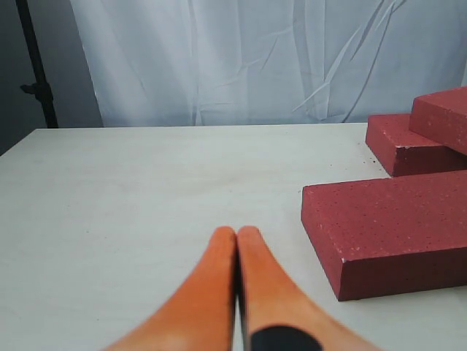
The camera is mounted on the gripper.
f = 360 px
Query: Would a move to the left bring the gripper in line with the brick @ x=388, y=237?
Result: no
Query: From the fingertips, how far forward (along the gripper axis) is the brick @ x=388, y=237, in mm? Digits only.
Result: 182
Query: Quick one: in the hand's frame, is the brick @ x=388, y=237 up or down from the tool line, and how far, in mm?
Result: 110 down
